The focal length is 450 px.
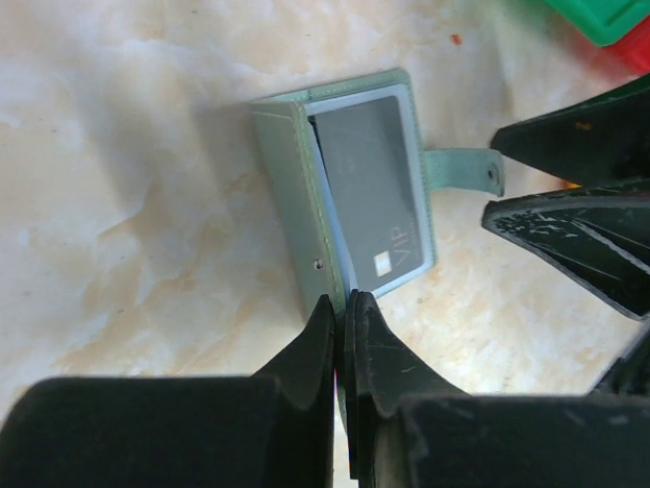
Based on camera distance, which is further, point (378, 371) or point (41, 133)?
point (41, 133)

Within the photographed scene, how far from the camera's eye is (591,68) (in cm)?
31.0

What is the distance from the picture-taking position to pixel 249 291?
192 mm

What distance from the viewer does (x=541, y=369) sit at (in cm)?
33.6

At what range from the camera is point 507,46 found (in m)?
0.258

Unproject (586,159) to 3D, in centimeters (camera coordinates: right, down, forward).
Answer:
(13.5, -4.4, 22.4)

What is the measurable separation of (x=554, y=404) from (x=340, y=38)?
19.2 centimetres

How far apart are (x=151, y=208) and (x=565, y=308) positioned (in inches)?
12.29

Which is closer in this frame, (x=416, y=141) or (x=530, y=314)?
(x=416, y=141)

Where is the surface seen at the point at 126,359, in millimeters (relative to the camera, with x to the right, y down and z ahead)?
(-73, 42, 169)

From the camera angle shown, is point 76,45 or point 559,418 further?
point 76,45

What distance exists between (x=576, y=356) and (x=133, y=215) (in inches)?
14.15

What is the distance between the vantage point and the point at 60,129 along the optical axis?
147 mm

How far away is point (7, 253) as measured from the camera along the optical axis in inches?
5.70

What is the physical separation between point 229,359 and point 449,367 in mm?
145

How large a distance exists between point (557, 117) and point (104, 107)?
0.650 feet

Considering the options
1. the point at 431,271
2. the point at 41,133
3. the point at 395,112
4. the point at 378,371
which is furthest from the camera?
the point at 431,271

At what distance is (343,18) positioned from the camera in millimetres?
196

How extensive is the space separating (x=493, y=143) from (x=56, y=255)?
205 millimetres

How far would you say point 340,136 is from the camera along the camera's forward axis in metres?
0.198

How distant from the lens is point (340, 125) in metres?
0.197

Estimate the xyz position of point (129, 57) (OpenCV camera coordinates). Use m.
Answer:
(-0.066, -0.063, 0.155)

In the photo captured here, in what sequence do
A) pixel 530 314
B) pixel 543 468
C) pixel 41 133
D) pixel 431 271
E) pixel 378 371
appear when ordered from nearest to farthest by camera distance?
pixel 543 468
pixel 378 371
pixel 41 133
pixel 431 271
pixel 530 314
